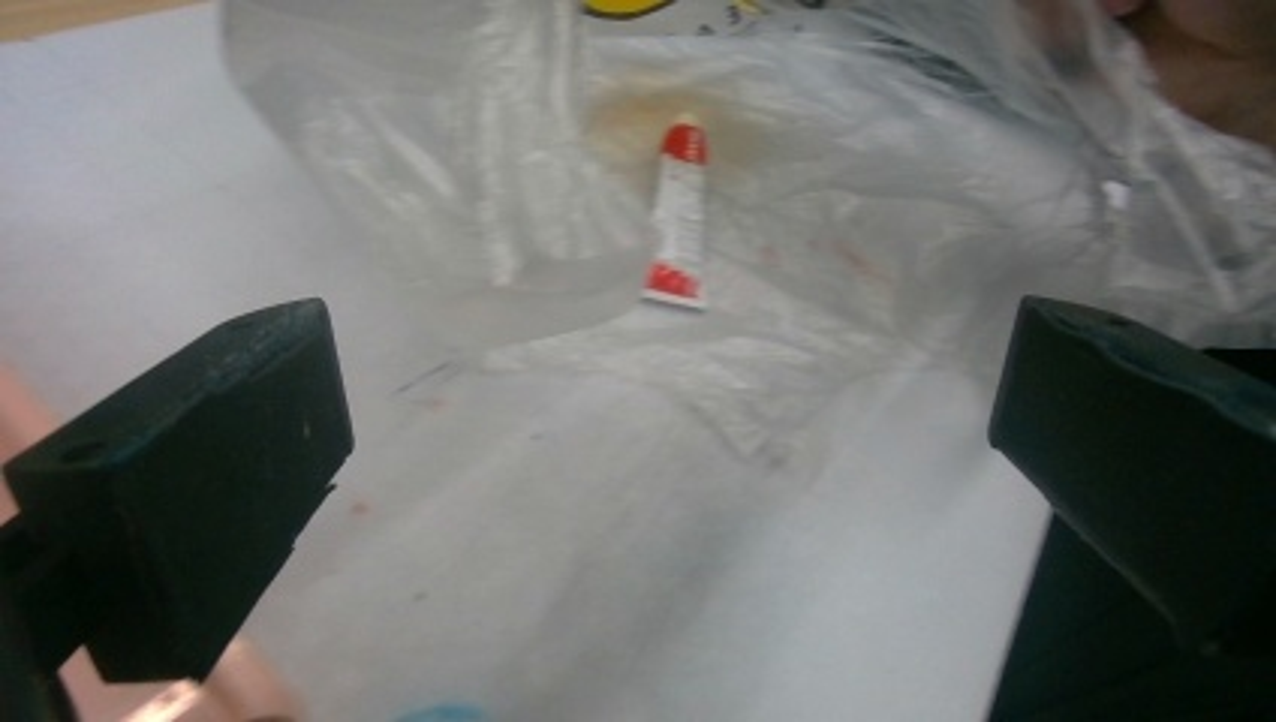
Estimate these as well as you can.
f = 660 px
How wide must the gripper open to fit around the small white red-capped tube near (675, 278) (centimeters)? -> Looks like 2.3 centimeters.
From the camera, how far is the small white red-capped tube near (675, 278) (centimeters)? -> Maybe 28.3 centimeters.
